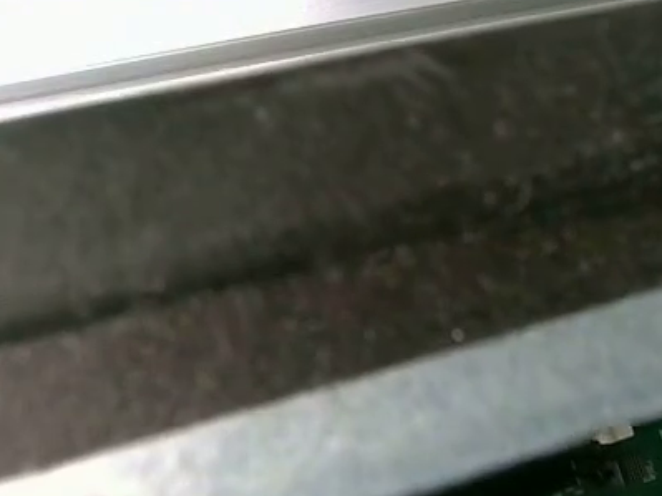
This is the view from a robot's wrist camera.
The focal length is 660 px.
Operator: depth of the point at (x=317, y=327)
Robot: 2.7 centimeters.
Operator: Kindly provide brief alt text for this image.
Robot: Blurred close-up of dark and pale bands
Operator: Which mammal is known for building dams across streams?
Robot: The beaver
Operator: Which one is more in the foreground, the case wall at (x=372, y=244) or the point at (x=259, y=20)?
Robot: The case wall at (x=372, y=244).
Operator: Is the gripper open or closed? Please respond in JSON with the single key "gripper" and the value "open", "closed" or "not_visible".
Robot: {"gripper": "not_visible"}
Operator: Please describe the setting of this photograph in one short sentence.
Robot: It is a blurry close-up of a dark, speckled surface bordered by pale metallic strips.
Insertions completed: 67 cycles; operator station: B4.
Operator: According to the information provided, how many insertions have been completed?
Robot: 67 cycles
Operator: distance camera the point at (x=442, y=390)
Robot: 2.7 centimeters.
